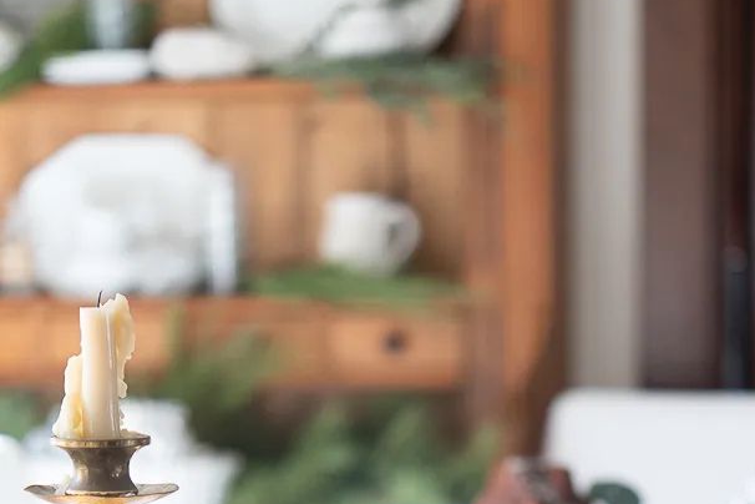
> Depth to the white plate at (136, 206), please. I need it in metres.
4.062 metres.
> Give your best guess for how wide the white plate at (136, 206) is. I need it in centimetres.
26.3 centimetres.
